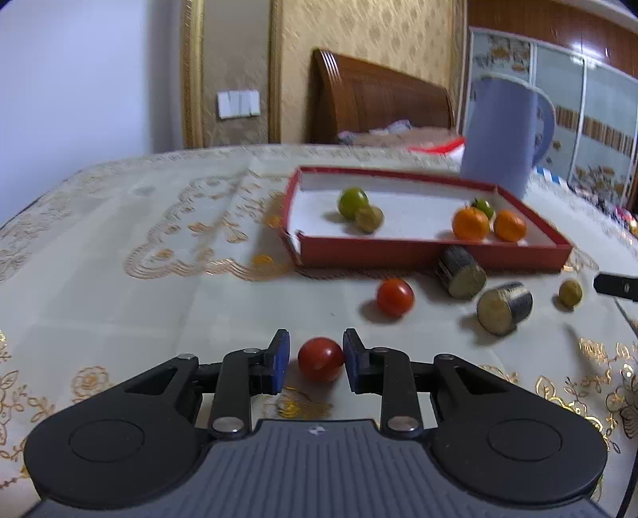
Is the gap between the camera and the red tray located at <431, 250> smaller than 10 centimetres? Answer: No
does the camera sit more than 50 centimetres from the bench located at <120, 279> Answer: No
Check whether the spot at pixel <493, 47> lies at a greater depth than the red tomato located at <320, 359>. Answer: Yes
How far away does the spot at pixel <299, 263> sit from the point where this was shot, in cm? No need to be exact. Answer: 24
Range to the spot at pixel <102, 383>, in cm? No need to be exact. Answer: 13
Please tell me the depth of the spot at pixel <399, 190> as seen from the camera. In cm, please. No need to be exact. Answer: 40
